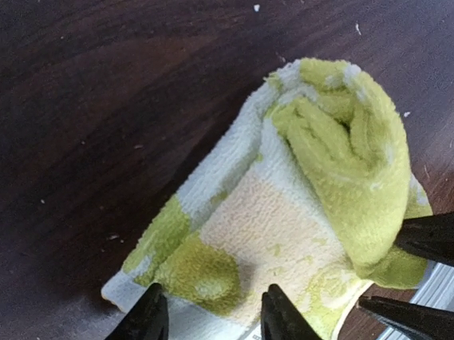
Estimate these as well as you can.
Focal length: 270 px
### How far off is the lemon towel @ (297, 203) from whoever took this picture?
9.7 cm.

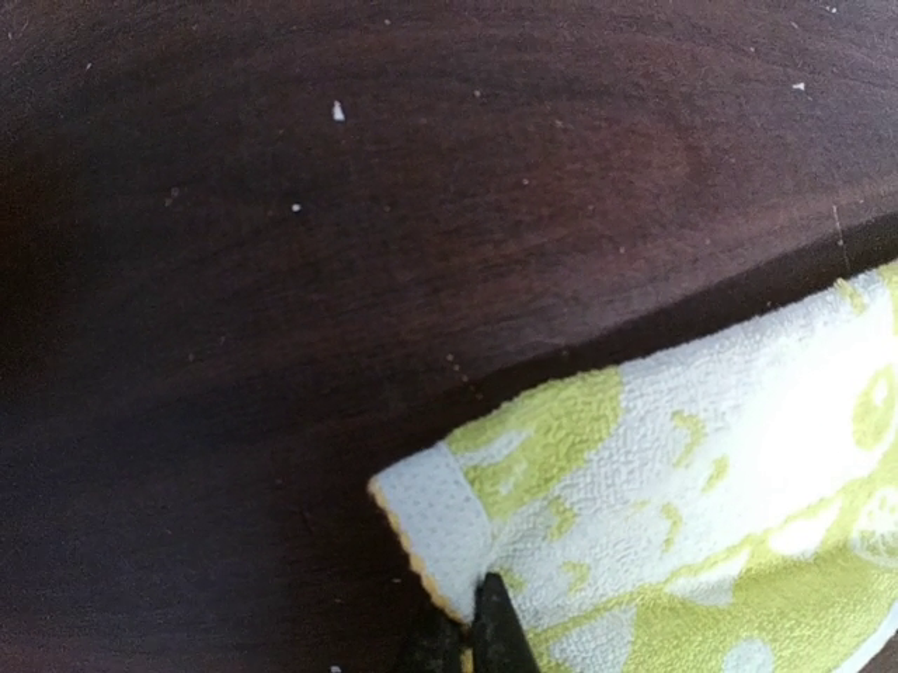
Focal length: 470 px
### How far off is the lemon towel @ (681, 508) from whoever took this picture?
9.1 cm.

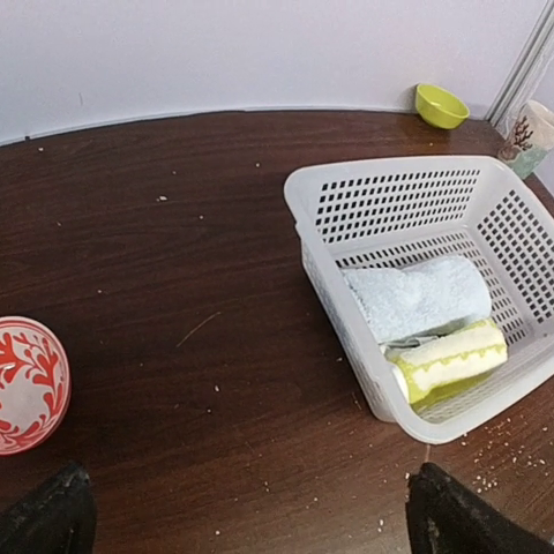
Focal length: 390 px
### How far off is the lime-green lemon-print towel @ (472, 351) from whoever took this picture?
29.7 cm.

